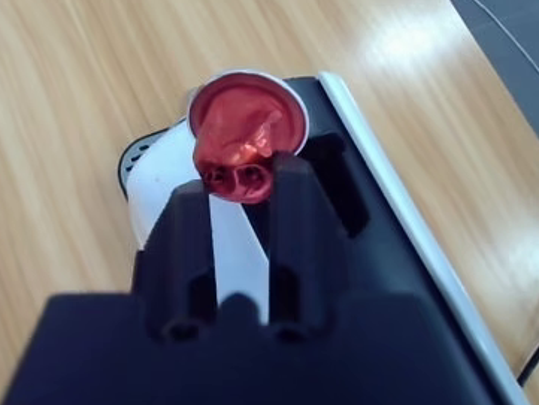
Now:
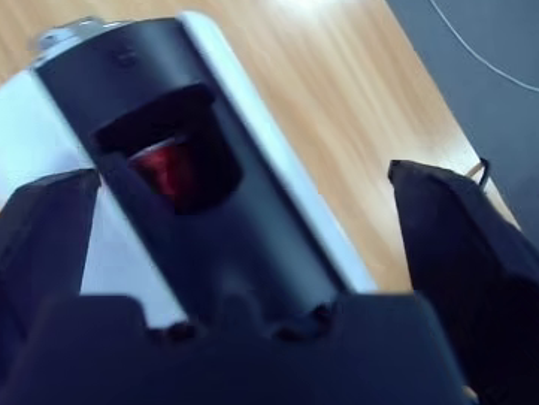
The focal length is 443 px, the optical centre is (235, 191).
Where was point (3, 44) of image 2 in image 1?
[135, 96]
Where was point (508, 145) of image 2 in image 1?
out of view
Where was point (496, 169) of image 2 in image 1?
out of view
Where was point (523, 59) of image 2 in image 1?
out of view
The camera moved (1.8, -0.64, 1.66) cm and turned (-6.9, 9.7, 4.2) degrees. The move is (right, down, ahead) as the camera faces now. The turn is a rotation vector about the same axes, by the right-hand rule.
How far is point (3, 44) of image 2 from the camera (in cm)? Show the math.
In image 1: (135, 96)
Lens distortion: small
Without the rotation = (135, 96) rotated by (6.9, -9.7, -4.2) degrees = (38, 42)
Parallax in x = 38 - 3 = 35 px
Pixels from centre = 38 - 235 = -197 px
Depth = (focal length × move right - pixels from centre × move ahead) / parallax = (443 × 1.8 - (-197) × 1.66) / 35 = (797.4 - (-327.02)) / 35 = 1124.42 / 35 = 32.1 cm
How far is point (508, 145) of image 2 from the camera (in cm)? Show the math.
In image 1: out of view, so can't triangulate
Estimated depth ≈ 157.9 cm
